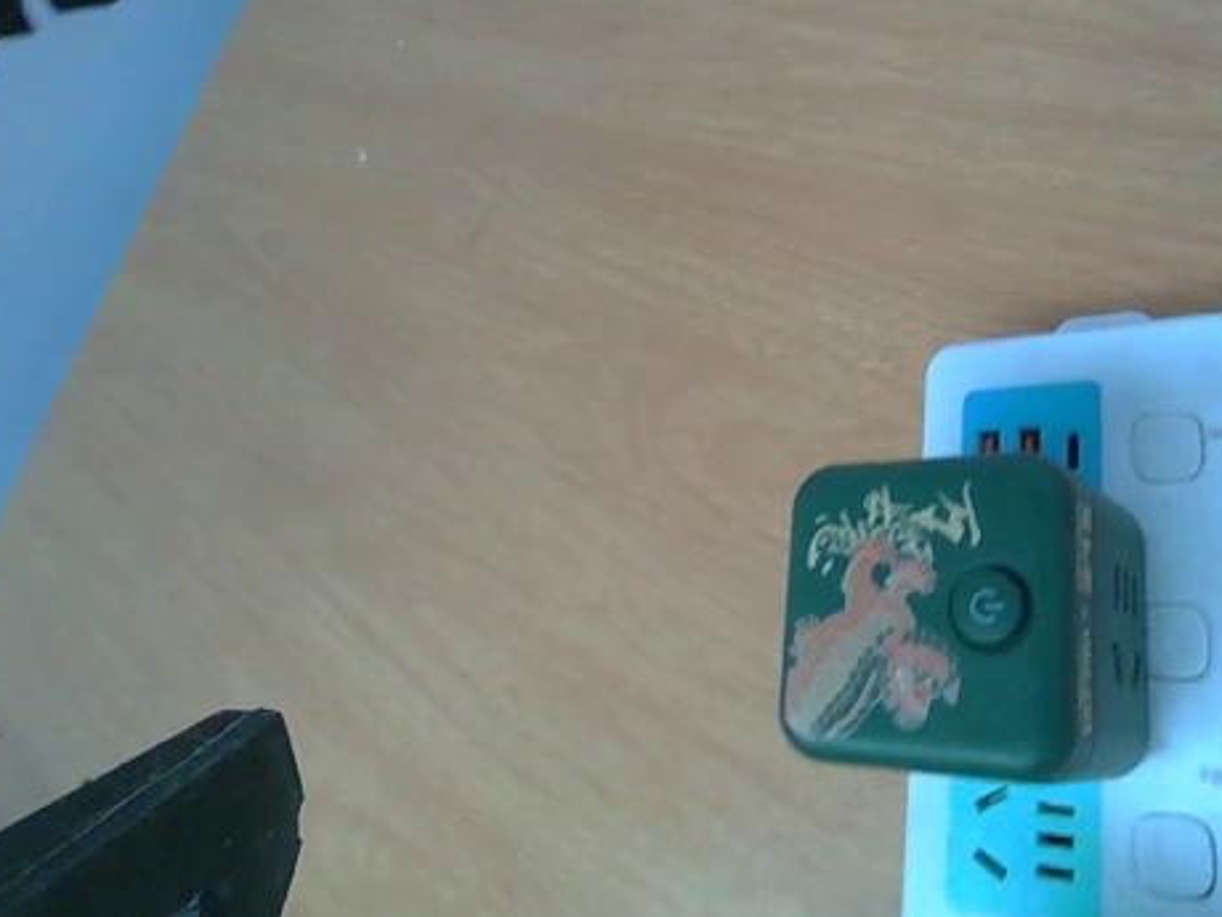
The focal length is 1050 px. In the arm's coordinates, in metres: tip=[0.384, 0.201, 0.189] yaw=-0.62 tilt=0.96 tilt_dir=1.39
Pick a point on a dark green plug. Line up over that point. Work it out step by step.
Dark green plug: at (965, 594)
Where the gripper would land: (1097, 788)
Offset right in the image ≈ -0.014 m
Offset up in the image ≈ 0.032 m
Image right, in the arm's axes = (cos(yaw), sin(yaw)) = (cos(-0.62), sin(-0.62)) = (0.814, -0.581)
Image up, in the arm's axes = (-sin(yaw), cos(yaw)) = (0.581, 0.814)
Move = offset right * image right + offset up * image up = -0.014 * (0.814, -0.581) + 0.032 * (0.581, 0.814) = (0.007, 0.034) m
Target = tip + move = (0.384, 0.201) + (0.007, 0.034) = (0.391, 0.235) m
Distance to move = sqrt(0.007^2 + 0.034^2) = 0.035 m
Lined up before the move (within 0.02 m)? 0.035 >= 0.02, so no
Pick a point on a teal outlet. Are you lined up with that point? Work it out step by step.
Teal outlet: at (1024, 859)
Where the gripper would land: (1097, 788)
Offset right in the image ≈ -0.029 m
Offset up in the image ≈ -0.013 m
Image right, in the arm's axes = (cos(yaw), sin(yaw)) = (cos(-0.62), sin(-0.62)) = (0.814, -0.581)
Image up, in the arm's axes = (-sin(yaw), cos(yaw)) = (0.581, 0.814)
Move = offset right * image right + offset up * image up = -0.029 * (0.814, -0.581) + (-0.013) * (0.581, 0.814) = (-0.031, 0.006) m
Target = tip + move = (0.384, 0.201) + (-0.031, 0.006) = (0.353, 0.207) m
Distance to move = sqrt((-0.031)^2 + 0.006^2) = 0.032 m
Lined up (within 0.02 m)? 0.032 >= 0.02, so no
